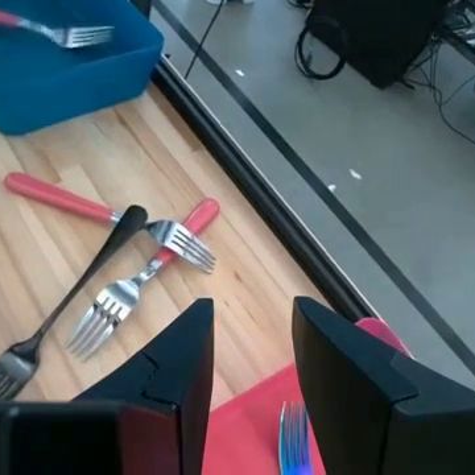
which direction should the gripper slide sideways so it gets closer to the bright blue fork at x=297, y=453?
right

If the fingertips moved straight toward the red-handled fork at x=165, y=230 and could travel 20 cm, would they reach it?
nope

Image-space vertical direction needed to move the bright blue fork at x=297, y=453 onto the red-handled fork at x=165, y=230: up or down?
up

